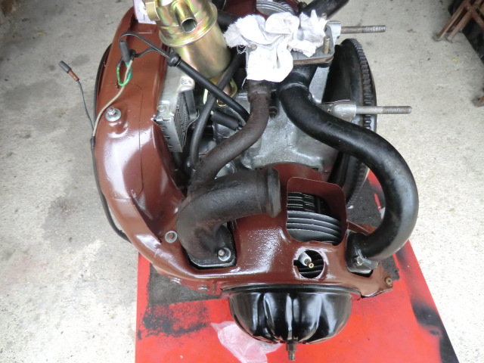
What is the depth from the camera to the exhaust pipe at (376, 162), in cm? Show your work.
Edges: (311, 66), (388, 257)
Actual size parallel to the image plane ≈ 26.6 cm
Size in pixels = √((388 - 311)² + (257 - 66)²) = 206 px
Focal length ≈ 340 px
Depth = focal length · actual size / size in pixels = 340 · 26.6 / 206 = 43.9 cm
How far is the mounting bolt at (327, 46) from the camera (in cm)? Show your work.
Edges: (327, 35), (326, 54)
Actual size parallel to the image plane ≈ 2.4 cm
Size in pixels = √((327 - 326)² + (54 - 35)²) = 19 px
Depth = focal length · actual size / size in pixels = 340 · 2.4 / 19 = 42.9 cm
